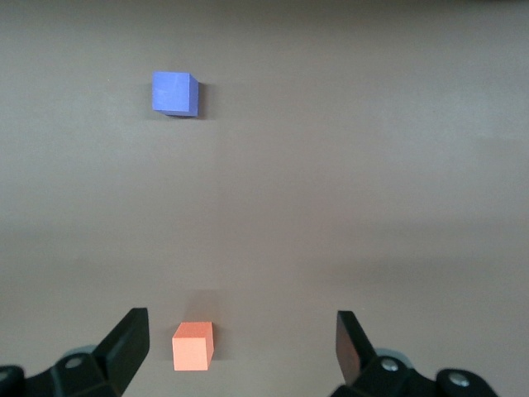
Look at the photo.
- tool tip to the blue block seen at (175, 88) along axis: 37.0 cm
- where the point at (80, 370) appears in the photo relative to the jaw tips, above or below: below
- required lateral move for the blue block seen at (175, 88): left
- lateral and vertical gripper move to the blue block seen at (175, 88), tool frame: left 13.0 cm and up 19.5 cm
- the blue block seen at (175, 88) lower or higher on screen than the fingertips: higher
